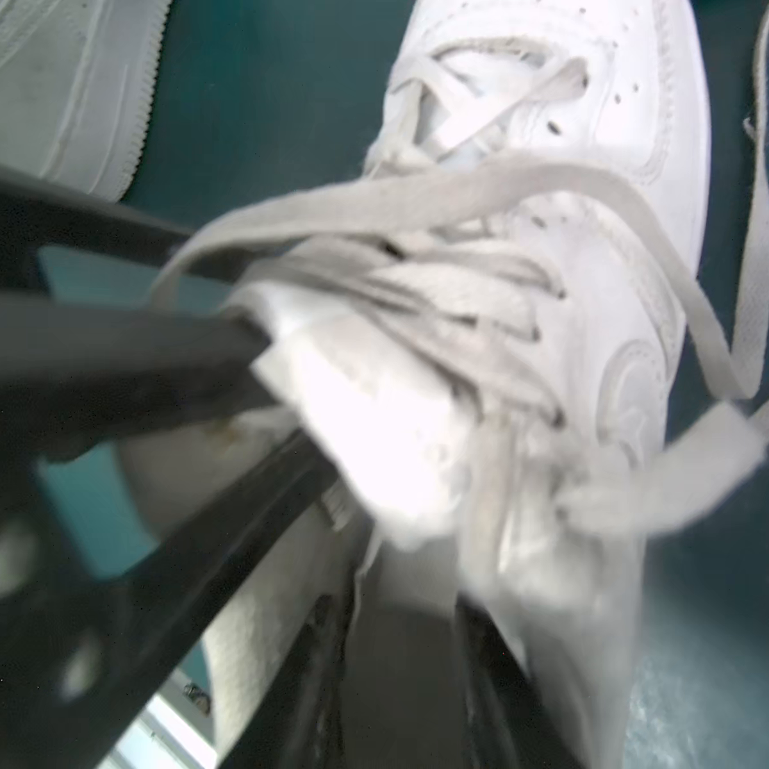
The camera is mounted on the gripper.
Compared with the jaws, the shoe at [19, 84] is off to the left.
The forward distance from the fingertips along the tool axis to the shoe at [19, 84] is 16.6 centimetres.
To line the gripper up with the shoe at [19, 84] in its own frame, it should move 16.6 centimetres to the left and 11.2 centimetres up.
